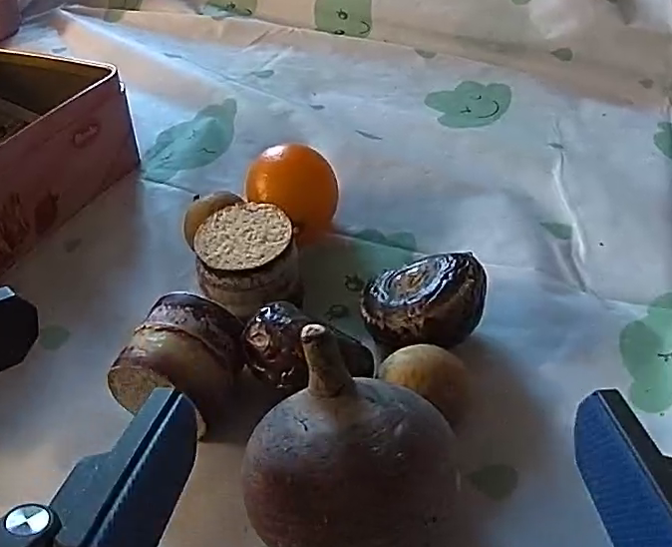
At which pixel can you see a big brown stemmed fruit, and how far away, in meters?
[351, 474], 0.115 meters

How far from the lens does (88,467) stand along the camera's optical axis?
89 mm

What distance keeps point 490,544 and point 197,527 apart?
0.074 meters

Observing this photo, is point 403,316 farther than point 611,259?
No

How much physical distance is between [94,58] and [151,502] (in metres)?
0.375

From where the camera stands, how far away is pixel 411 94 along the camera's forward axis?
12.77 inches

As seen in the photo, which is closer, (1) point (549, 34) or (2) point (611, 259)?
(2) point (611, 259)

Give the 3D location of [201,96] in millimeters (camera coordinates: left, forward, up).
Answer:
(75, 321, 96)

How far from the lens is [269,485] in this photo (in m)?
0.120

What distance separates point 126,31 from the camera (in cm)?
40.8

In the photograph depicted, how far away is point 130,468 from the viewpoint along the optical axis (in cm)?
9.0

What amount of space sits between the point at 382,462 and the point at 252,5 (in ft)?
1.248

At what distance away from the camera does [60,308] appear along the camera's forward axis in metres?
0.207

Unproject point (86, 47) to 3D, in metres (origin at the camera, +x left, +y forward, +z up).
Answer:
(0.185, 0.400, 0.161)

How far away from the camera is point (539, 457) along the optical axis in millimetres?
155

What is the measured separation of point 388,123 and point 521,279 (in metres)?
0.124

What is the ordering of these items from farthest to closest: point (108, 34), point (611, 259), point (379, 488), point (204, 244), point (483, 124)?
point (108, 34) → point (483, 124) → point (611, 259) → point (204, 244) → point (379, 488)

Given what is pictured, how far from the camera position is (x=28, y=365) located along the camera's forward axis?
0.188 metres
